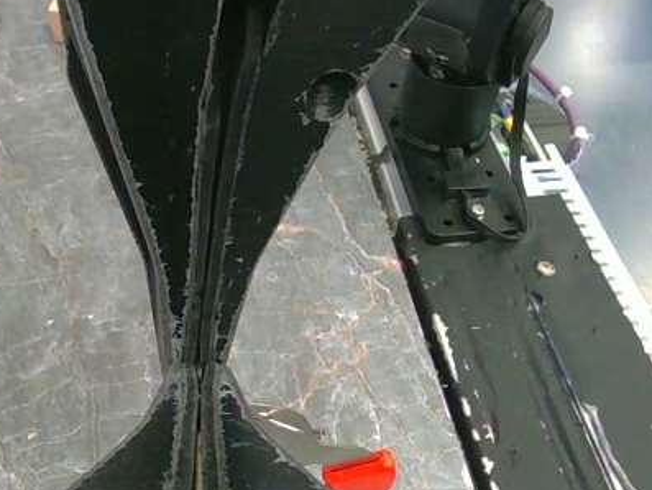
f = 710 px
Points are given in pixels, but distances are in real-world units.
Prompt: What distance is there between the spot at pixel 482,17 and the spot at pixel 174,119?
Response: 0.352 m

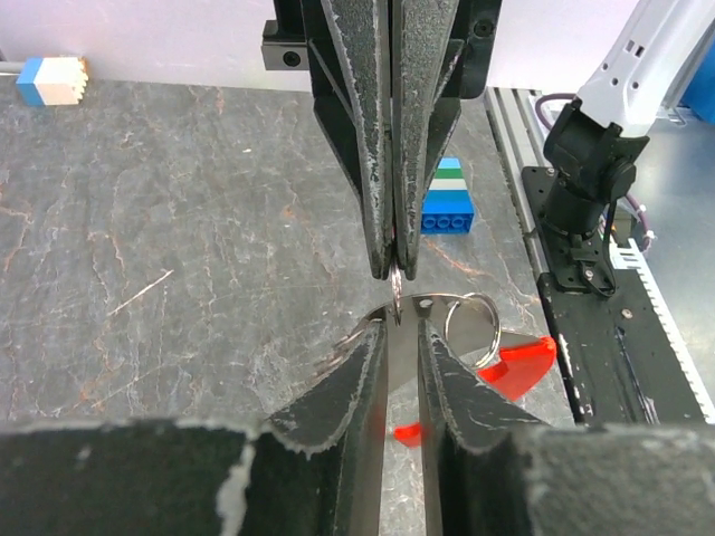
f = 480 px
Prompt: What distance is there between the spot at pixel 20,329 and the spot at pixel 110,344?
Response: 0.078 m

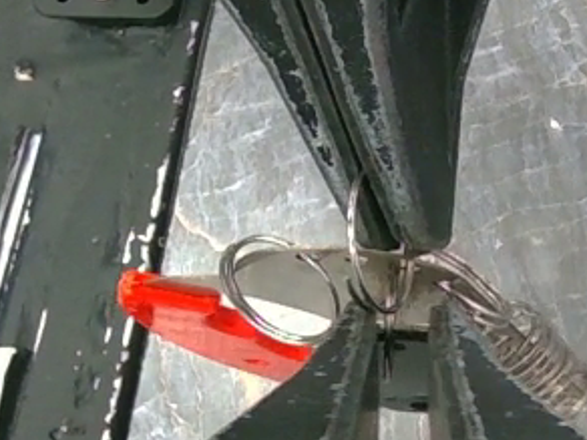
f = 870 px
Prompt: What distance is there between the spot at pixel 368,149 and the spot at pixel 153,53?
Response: 0.304 m

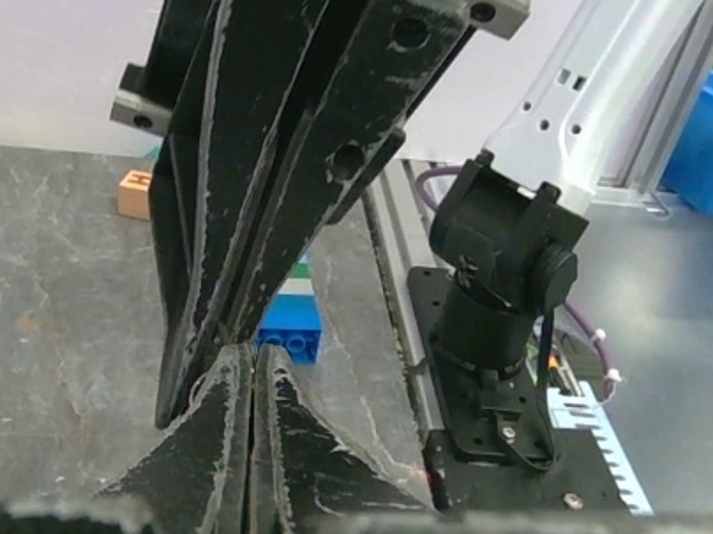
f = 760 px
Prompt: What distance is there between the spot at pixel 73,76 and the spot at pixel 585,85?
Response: 0.493 m

